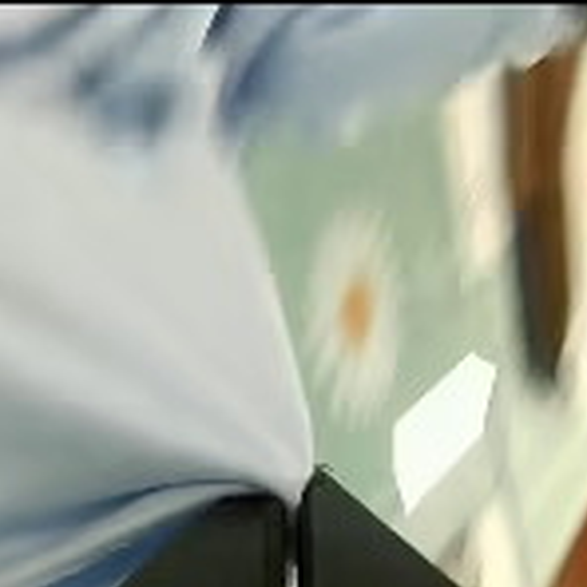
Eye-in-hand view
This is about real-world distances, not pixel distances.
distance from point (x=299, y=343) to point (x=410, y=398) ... 146 mm.
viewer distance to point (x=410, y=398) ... 694 mm.
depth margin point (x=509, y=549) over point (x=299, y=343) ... 220 mm.
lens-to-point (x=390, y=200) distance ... 698 mm.
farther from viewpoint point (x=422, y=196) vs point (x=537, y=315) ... Point (x=537, y=315).
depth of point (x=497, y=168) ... 881 mm.
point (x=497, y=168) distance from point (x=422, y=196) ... 168 mm.
